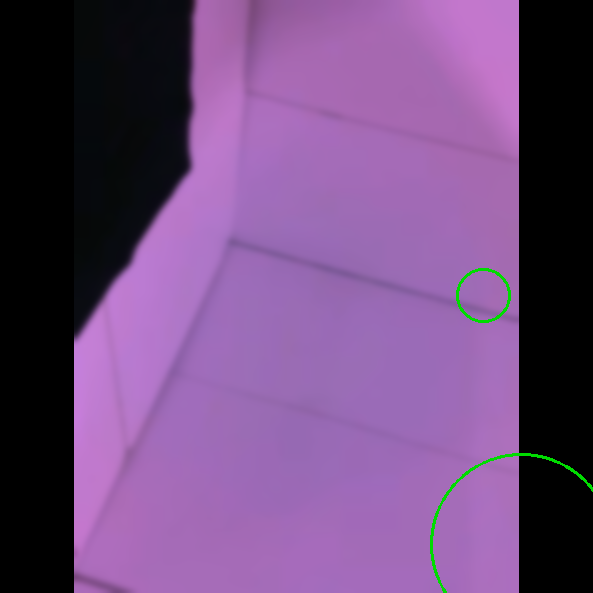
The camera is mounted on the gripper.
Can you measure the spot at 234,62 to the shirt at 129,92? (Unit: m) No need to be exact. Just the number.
0.42

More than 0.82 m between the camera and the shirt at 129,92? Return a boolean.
false

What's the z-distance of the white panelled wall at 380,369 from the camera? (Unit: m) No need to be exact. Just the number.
1.17

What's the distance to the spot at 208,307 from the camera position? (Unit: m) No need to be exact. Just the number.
1.21

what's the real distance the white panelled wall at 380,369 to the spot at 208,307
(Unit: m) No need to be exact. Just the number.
0.39

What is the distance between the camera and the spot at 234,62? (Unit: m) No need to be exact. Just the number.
0.95

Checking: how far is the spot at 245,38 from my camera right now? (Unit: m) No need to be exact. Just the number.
0.97

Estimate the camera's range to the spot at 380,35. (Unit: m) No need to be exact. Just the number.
0.94

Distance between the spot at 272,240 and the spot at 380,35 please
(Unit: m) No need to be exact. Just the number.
0.51

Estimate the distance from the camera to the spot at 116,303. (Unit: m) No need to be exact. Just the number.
0.72

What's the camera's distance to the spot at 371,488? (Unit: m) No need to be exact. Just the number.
1.01

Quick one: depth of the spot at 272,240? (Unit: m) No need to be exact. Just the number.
1.29

